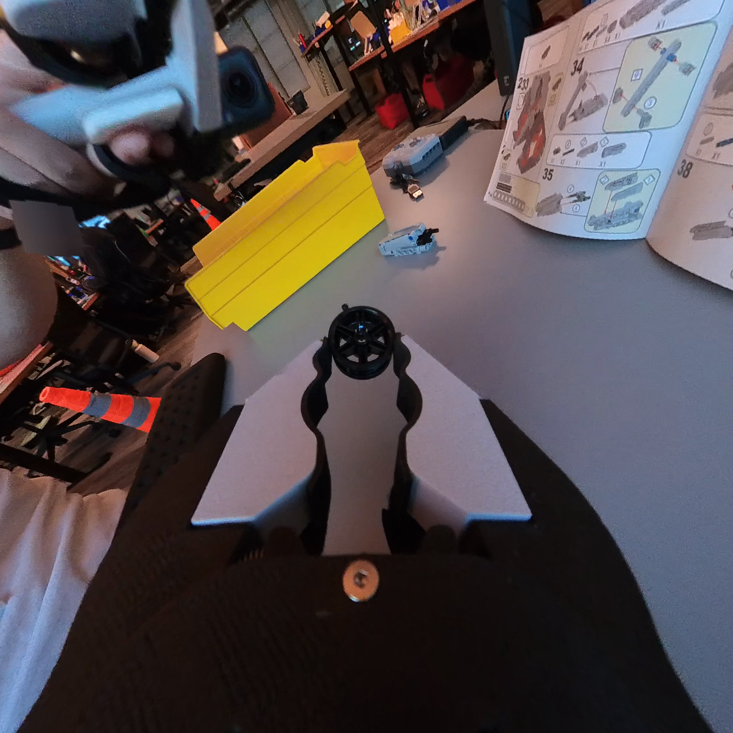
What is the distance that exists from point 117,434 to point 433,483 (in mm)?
2914

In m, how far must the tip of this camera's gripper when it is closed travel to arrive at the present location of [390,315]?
0.15

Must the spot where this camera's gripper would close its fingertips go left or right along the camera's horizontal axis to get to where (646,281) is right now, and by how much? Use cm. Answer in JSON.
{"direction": "right", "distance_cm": 17.2}

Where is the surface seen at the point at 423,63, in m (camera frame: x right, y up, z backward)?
(0.561, 3.000, -3.042)

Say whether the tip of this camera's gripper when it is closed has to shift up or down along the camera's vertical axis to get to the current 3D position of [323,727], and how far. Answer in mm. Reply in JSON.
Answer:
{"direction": "down", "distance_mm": 57}

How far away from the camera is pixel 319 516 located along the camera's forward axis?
203mm

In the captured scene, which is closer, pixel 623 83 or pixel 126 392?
pixel 623 83

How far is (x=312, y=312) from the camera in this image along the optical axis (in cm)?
38.7

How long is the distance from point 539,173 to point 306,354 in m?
0.25

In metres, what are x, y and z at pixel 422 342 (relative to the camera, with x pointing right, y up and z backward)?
(0.047, 0.020, -0.254)

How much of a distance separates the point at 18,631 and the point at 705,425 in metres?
0.44

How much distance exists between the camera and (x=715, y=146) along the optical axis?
0.500 ft

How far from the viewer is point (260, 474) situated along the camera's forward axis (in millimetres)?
72

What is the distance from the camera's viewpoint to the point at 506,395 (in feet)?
0.62

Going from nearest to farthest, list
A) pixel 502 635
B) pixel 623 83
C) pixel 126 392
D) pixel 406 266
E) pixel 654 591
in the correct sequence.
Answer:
pixel 502 635 < pixel 654 591 < pixel 623 83 < pixel 406 266 < pixel 126 392

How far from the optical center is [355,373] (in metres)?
0.14

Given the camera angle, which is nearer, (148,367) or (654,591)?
(654,591)

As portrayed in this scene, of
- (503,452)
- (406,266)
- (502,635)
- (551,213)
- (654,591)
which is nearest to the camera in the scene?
(502,635)

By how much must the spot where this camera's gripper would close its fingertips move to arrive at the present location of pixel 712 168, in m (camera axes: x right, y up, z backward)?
(0.176, 0.086, -0.002)

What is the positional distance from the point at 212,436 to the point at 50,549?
1.079 ft

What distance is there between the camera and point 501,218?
0.30 metres

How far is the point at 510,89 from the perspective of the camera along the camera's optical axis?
49.3 centimetres

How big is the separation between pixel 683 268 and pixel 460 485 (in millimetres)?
216

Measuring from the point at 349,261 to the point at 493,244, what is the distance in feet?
0.67

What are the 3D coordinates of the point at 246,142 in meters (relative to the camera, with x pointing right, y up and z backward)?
(-0.906, 1.695, -2.328)

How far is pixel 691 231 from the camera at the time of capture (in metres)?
0.17

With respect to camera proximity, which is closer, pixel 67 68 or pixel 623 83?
pixel 67 68
